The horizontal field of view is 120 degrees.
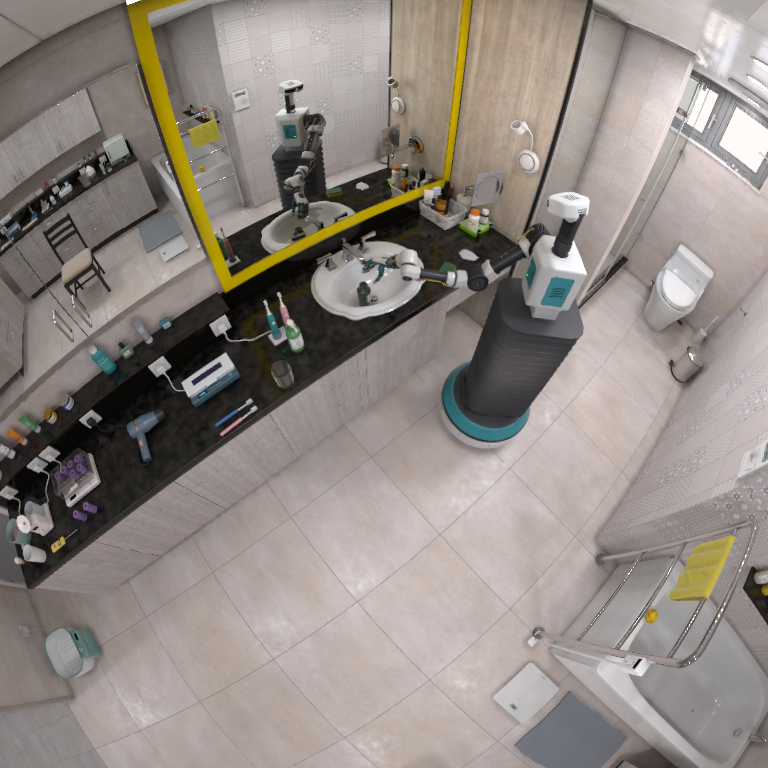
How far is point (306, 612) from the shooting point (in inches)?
66.99

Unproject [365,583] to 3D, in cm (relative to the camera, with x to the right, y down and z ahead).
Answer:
(-10.1, 109.1, 179.6)

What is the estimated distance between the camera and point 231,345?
60.65 inches

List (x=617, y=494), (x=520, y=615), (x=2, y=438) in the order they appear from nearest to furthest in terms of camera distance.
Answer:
1. (x=2, y=438)
2. (x=520, y=615)
3. (x=617, y=494)

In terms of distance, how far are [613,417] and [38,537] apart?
3.52m

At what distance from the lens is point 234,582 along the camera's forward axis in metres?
1.76

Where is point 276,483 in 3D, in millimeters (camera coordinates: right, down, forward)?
(-644, 596, 2071)

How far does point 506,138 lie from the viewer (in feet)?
4.93

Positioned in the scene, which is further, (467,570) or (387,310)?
(467,570)

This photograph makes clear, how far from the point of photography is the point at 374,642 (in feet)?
5.34

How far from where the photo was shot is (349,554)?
1876 mm

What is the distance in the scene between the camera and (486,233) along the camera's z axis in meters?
1.96

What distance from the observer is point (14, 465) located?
3.469ft

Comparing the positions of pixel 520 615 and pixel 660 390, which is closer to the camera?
pixel 520 615

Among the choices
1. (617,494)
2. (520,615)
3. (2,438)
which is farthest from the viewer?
(617,494)

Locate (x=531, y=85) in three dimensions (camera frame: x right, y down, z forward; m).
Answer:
(0.676, -1.368, 1.185)

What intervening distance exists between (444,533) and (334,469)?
0.75 metres

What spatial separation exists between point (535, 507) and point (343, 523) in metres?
1.15

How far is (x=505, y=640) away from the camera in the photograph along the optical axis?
161.2 centimetres

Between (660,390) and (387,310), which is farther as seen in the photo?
(660,390)

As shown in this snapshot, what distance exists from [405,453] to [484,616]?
108.4cm

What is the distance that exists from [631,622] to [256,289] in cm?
242.3

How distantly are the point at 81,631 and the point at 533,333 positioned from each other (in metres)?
3.09
